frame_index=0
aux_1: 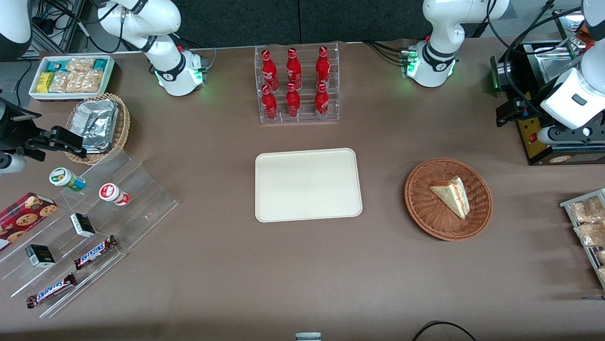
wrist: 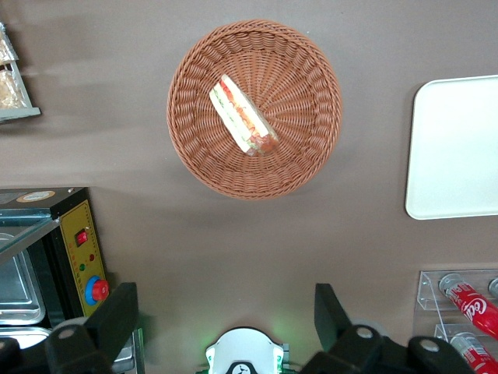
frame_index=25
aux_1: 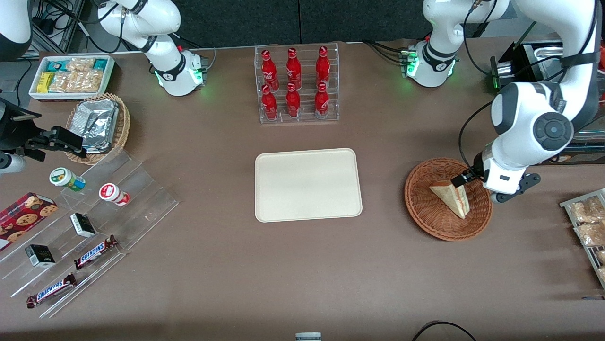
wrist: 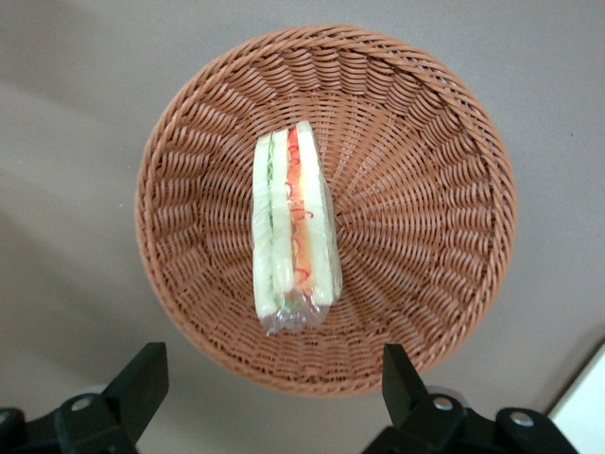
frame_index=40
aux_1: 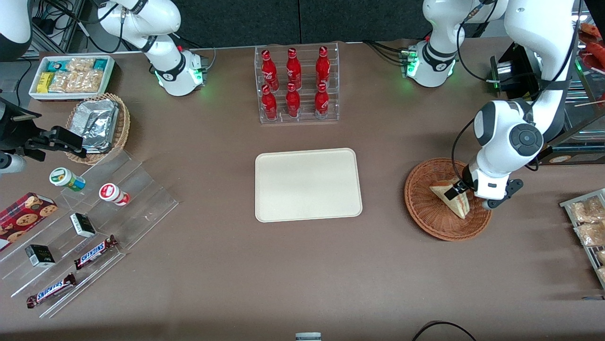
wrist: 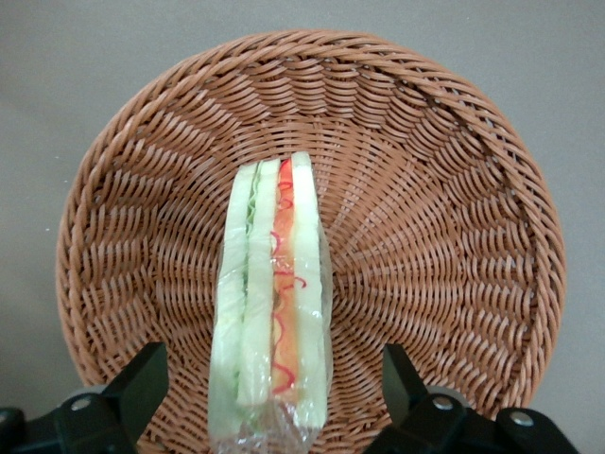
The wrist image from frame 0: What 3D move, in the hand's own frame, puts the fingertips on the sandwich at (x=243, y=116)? 0.2 cm right, 11.5 cm up and 32.0 cm forward
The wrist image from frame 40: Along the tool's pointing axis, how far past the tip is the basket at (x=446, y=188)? 9.0 cm
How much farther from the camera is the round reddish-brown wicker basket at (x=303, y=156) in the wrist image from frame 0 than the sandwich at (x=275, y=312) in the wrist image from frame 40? 39.4 cm
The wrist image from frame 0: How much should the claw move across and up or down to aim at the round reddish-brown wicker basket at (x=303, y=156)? 11.1 cm right and 5.0 cm up
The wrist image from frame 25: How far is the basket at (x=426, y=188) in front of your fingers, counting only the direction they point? 15.6 cm
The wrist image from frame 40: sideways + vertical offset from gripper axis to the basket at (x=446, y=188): 10.6 cm right and 6.7 cm up
